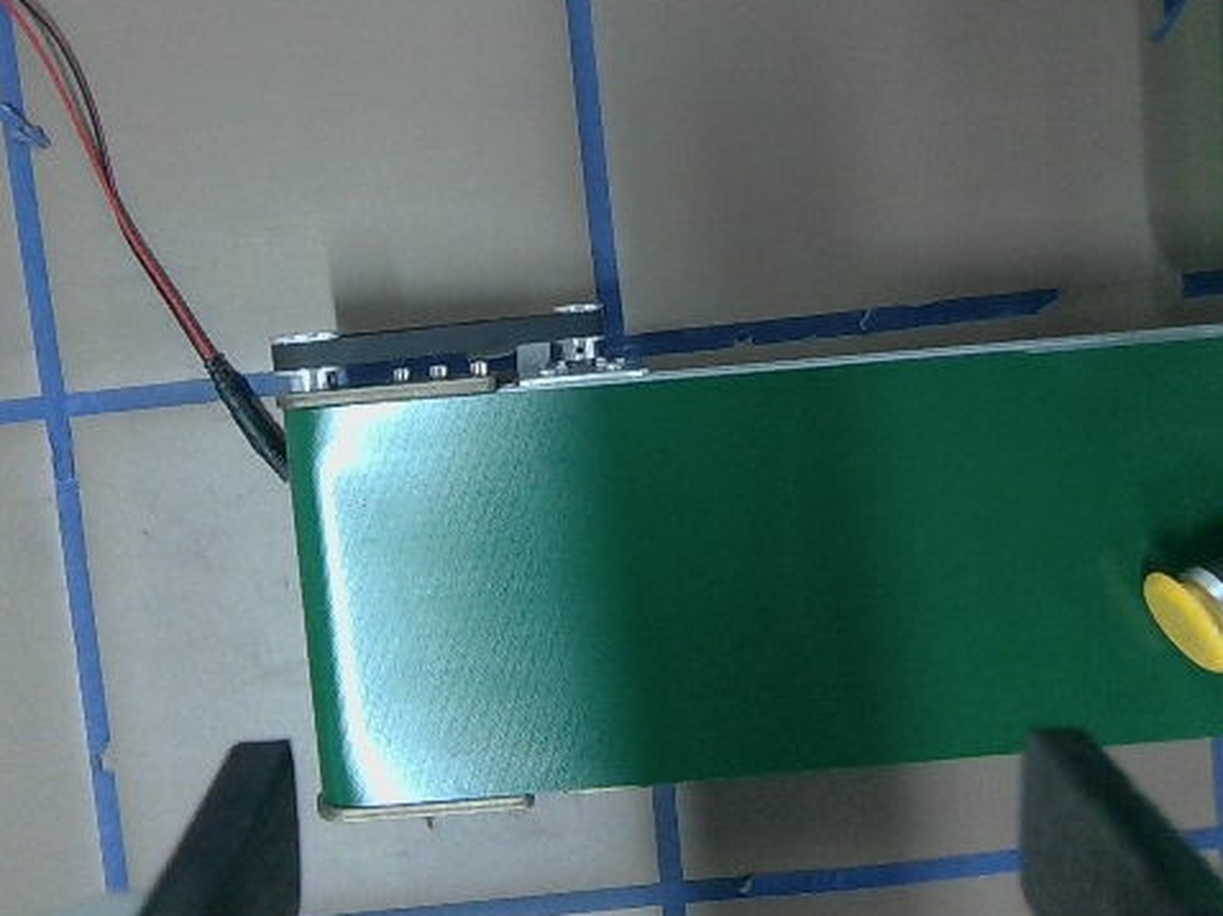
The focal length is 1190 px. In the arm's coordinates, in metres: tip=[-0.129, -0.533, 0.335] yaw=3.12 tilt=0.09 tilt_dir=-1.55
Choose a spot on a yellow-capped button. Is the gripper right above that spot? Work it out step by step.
Yellow-capped button: at (1191, 617)
Where the gripper would land: (601, 478)
Offset right in the picture ≈ 0.206 m
Offset up in the picture ≈ -0.052 m
Picture right, in the arm's axes = (cos(yaw), sin(yaw)) = (cos(3.12), sin(3.12)) = (-1.000, 0.022)
Picture up, in the arm's axes = (-sin(yaw), cos(yaw)) = (-0.022, -1.000)
Move = offset right * picture right + offset up * picture up = 0.206 * (-1.000, 0.022) + (-0.052) * (-0.022, -1.000) = (-0.205, 0.057) m
Target = tip + move = (-0.129, -0.533) + (-0.205, 0.057) = (-0.334, -0.476) m
Distance to move = sqrt((-0.205)^2 + 0.057^2) = 0.213 m
Lined up (within 0.02 m)? 0.213 >= 0.02, so no
